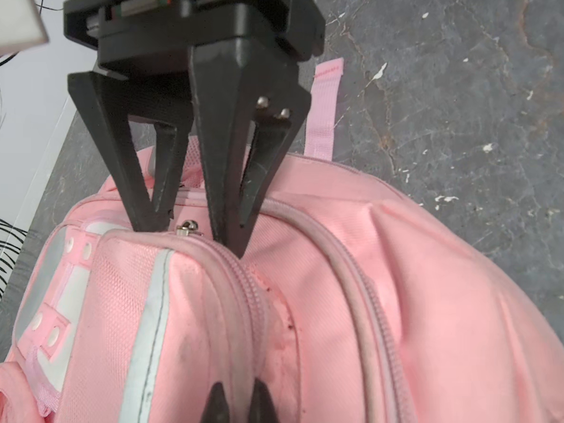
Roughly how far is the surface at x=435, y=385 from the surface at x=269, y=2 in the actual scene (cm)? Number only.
12.0
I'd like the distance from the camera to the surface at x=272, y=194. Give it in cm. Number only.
15.3
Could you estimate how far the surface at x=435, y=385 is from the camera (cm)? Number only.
9.6
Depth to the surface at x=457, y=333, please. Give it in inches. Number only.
4.0
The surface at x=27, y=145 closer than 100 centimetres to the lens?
Yes
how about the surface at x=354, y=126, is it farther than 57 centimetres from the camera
No
